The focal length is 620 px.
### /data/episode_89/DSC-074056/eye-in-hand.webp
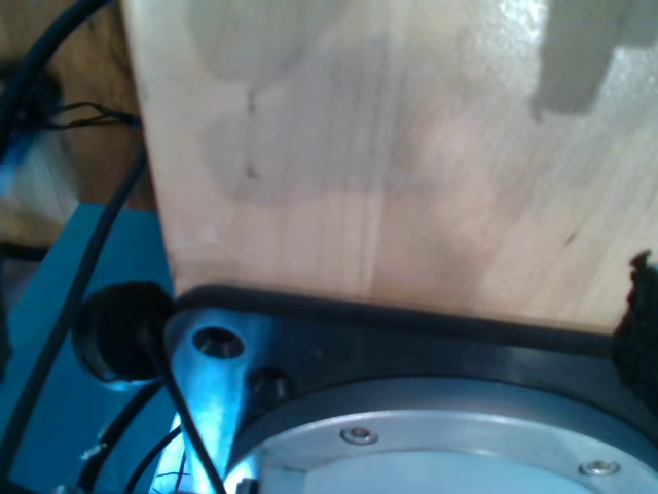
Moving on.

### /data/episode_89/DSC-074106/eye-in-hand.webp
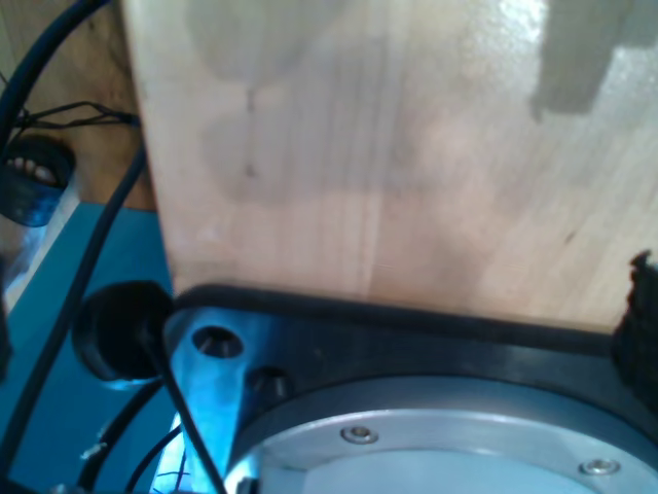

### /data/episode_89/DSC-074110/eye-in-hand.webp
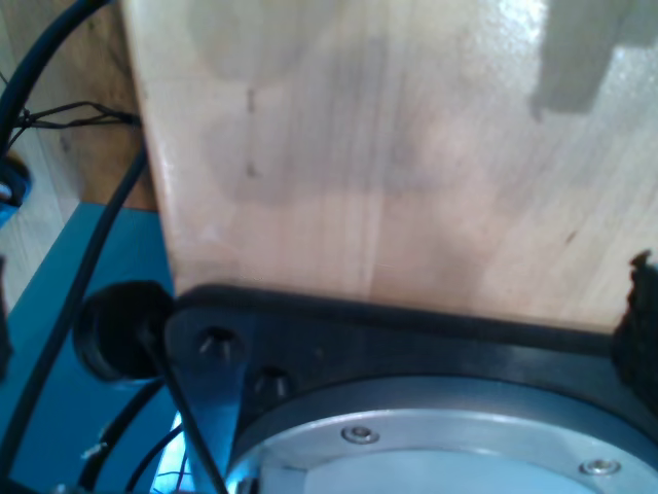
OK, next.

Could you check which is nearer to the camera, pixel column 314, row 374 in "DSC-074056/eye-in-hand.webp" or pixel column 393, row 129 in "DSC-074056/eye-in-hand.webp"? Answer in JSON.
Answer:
{"result": "pixel column 393, row 129 in \"DSC-074056/eye-in-hand.webp\""}
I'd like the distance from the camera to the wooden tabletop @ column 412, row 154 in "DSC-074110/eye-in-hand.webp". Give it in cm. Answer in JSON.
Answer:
{"result_cm": 10.4}
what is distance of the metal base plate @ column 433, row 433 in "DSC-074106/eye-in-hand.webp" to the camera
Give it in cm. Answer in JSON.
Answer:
{"result_cm": 13.7}
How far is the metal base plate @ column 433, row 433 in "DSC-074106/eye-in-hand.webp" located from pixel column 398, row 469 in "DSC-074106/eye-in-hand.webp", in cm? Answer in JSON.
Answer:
{"result_cm": 1.1}
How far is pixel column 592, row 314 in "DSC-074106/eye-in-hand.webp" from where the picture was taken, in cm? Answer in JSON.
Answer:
{"result_cm": 12.7}
